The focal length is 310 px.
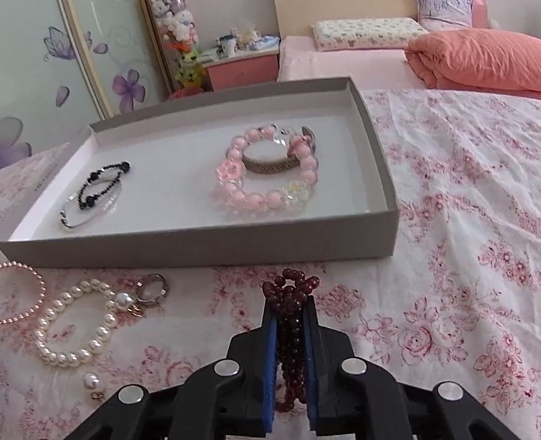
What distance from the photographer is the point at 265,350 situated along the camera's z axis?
0.082 m

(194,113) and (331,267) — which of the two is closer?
(331,267)

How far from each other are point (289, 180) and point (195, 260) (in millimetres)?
93

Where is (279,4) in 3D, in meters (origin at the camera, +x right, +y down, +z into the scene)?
(0.038, -1.389, 1.666)

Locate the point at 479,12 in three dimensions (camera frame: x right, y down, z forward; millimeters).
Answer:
(1409, -1460, 1437)

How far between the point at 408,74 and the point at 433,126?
1112mm

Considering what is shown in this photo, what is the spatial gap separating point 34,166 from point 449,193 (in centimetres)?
56.0

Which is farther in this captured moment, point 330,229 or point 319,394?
point 330,229

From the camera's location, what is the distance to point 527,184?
0.183 m

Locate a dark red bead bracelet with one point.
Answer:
(289, 300)

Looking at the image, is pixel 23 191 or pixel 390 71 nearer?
pixel 23 191

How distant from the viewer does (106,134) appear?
35.2 centimetres

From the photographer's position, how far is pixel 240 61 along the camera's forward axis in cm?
171.3

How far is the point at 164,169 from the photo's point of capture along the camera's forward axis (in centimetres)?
27.7

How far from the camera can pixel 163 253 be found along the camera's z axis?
176 mm

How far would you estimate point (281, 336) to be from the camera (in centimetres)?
10.8

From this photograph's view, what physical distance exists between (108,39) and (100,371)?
6.053 ft

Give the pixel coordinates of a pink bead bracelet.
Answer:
(265, 183)

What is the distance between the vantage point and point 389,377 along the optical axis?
0.066 meters
